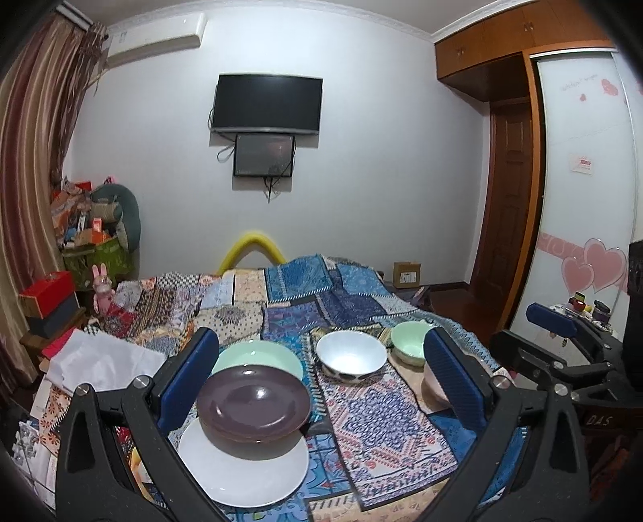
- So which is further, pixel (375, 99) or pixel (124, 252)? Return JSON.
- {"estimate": "pixel (375, 99)"}
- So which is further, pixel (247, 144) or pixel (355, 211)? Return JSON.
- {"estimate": "pixel (355, 211)"}
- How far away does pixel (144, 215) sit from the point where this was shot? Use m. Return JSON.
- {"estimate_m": 1.43}
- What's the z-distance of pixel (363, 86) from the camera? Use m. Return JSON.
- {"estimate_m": 1.53}
